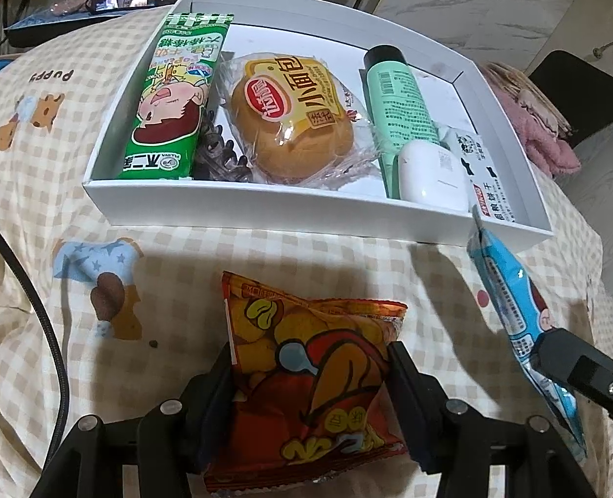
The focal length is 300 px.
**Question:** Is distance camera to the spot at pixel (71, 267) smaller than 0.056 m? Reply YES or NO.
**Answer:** NO

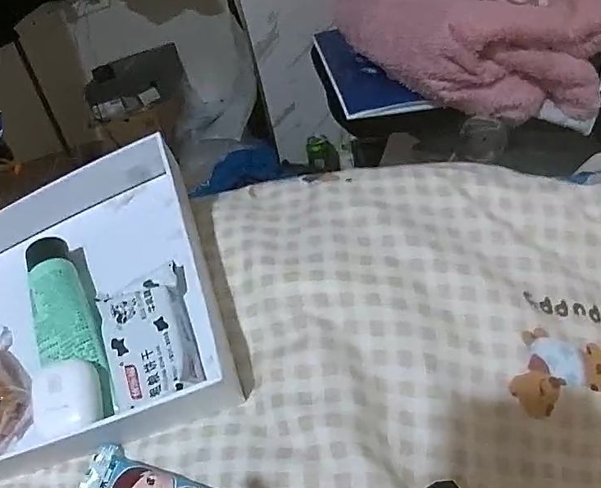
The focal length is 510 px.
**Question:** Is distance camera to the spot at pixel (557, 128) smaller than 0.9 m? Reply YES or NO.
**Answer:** YES

